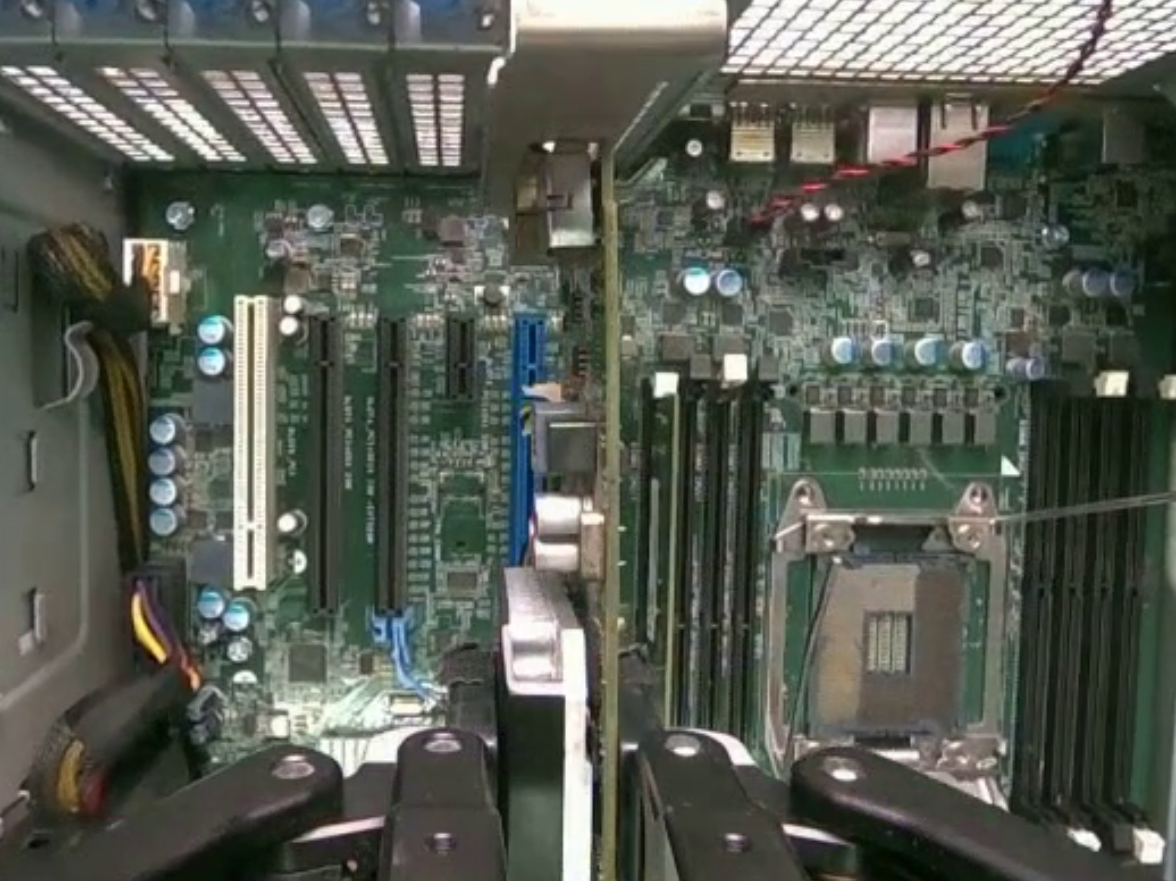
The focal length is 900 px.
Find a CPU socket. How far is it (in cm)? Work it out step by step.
Position in the image: (891, 636)
Edges: (763, 620), (1004, 631)
Span in pixels = √((1004 − 763)² + (631 − 620)²) = 241 px
Physical span ≈ 7.9 cm
Distance from the camera = focal length × physical span / span in pixels = 900 × 7.9 / 241 = 29.5 cm
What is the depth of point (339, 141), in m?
0.233
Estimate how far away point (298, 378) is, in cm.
27.2
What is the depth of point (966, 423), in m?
0.276
